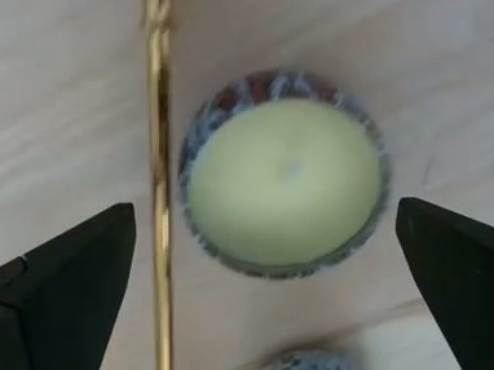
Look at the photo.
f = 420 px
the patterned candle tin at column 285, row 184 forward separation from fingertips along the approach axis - 1.0 centimetres
